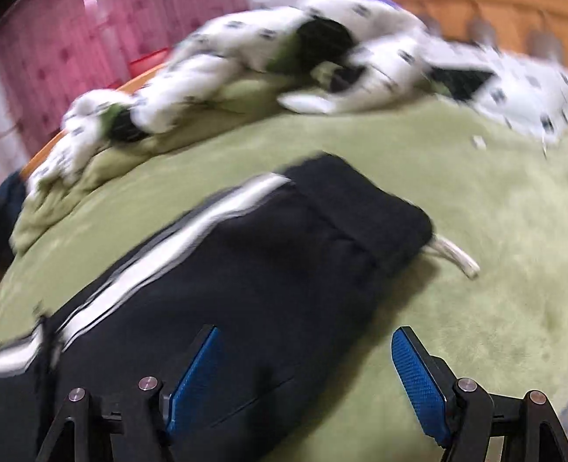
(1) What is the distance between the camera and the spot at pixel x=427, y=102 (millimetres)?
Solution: Close to 471 mm.
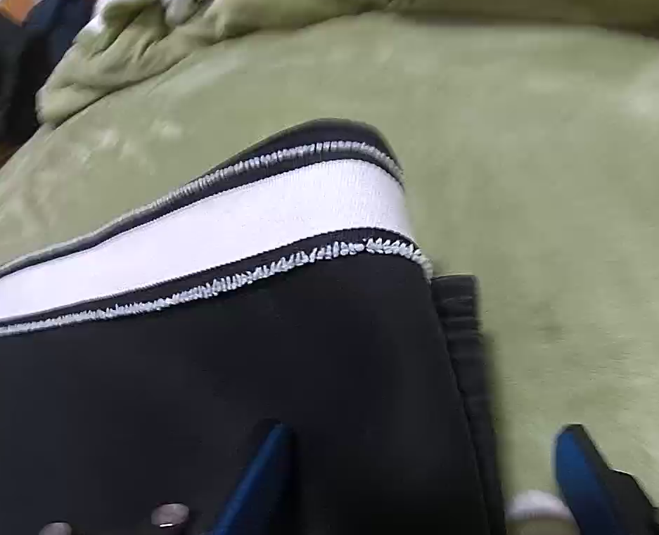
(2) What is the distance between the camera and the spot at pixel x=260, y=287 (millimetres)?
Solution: Close to 122 mm.
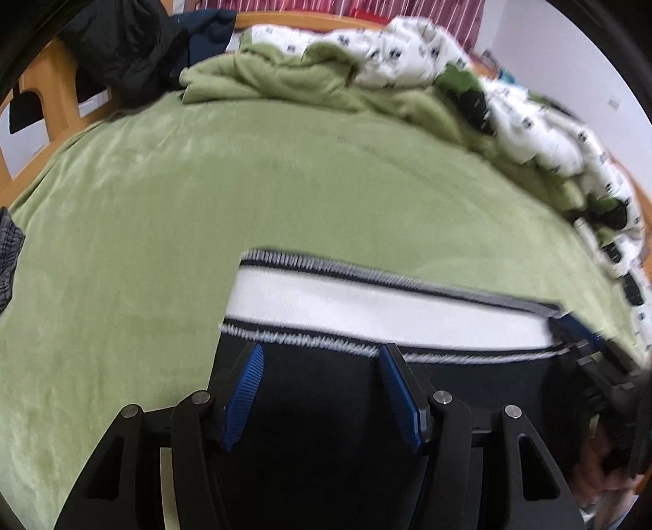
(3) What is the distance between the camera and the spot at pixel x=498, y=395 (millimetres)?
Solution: Close to 118 mm.
